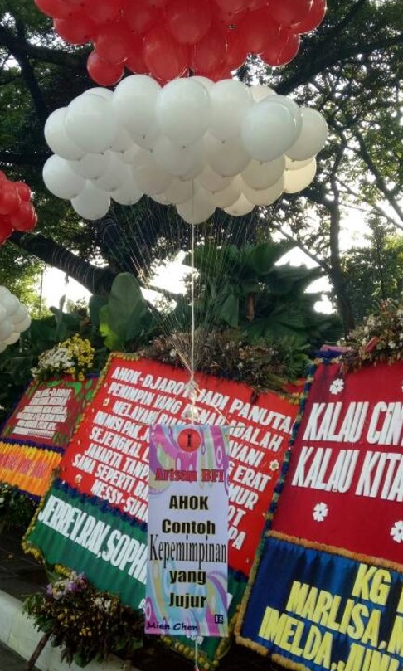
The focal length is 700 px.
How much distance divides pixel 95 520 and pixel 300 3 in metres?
3.90

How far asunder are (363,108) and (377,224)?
6.33 meters

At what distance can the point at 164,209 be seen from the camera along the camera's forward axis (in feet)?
38.5

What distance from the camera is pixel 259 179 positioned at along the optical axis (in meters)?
4.43

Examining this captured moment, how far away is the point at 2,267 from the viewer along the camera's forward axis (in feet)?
72.3

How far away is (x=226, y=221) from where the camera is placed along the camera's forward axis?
10887 millimetres

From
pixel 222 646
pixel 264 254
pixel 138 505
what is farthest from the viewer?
pixel 264 254

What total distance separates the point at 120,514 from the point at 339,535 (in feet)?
6.67

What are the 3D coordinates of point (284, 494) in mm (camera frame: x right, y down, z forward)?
(483, 933, 4189)

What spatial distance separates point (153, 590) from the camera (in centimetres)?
381

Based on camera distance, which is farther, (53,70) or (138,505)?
(53,70)

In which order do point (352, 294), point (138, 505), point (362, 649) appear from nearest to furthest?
point (362, 649) < point (138, 505) < point (352, 294)

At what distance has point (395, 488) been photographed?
11.8 feet

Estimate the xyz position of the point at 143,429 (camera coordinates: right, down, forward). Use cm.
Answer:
(-46, 75, 566)

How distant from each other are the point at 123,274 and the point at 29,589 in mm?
3480

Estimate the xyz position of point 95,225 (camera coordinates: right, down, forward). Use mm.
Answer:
(-2364, -2466, 15495)

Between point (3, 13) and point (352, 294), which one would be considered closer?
point (3, 13)

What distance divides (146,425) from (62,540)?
1.11 metres

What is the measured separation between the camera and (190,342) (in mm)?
5557

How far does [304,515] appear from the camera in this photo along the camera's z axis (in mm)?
3993

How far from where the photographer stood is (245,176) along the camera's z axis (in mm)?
4473

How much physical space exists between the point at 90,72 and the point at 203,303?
10.0 ft
